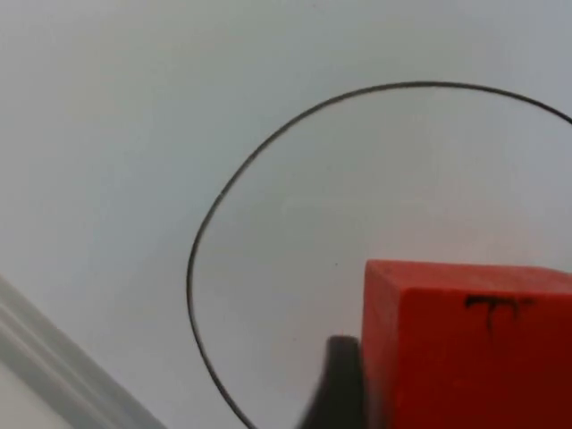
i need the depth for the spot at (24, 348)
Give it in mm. About 151 mm from the camera.
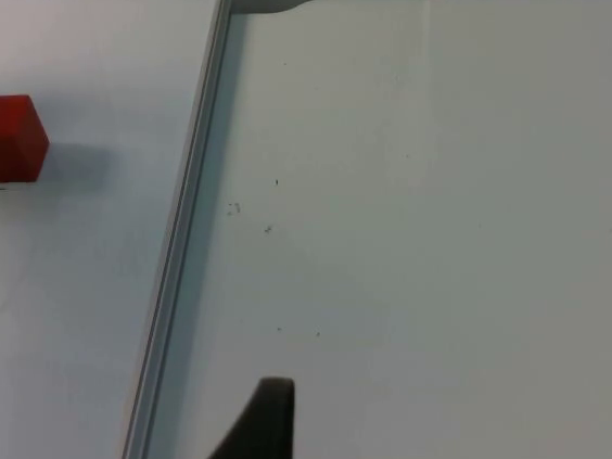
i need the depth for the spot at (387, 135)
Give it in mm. About 583 mm from the camera.
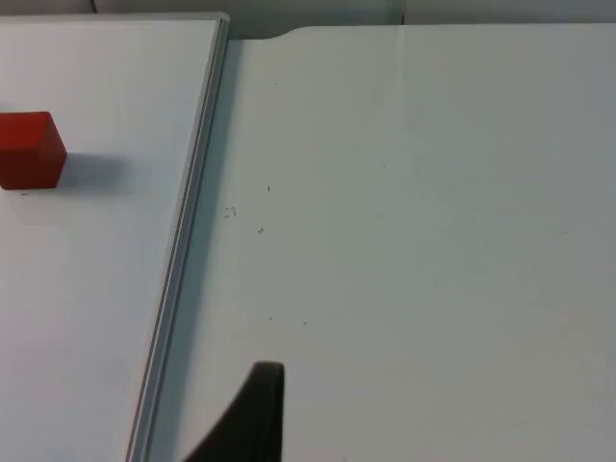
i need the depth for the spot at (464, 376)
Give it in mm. About 419 mm from the camera.
